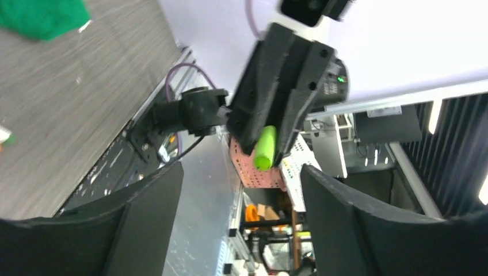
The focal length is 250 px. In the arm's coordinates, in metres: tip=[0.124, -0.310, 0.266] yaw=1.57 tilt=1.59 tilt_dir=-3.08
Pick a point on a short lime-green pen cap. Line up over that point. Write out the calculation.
Short lime-green pen cap: at (265, 146)
Spot straight below the gripper: (239, 169)
Gap right in the image ≈ -0.007 m, ignoring height (the point only appears right of the landing spot because of the viewpoint)
Gap up in the image ≈ 0.007 m
Image right, in the arm's axes = (cos(yaw), sin(yaw)) = (cos(1.57), sin(1.57)) = (0.001, 1.000)
Image up, in the arm's axes = (-sin(yaw), cos(yaw)) = (-1.000, 0.001)
Move = gap right * image right + gap up * image up = -0.007 * (0.001, 1.000) + 0.007 * (-1.000, 0.001) = (-0.007, -0.007) m
Target = tip + move = (0.124, -0.310) + (-0.007, -0.007) = (0.117, -0.317) m
Distance to move = sqrt((-0.007)^2 + (-0.007)^2) = 0.010 m
Lined up already (within 0.02 m)? 0.010 < 0.02, so yes
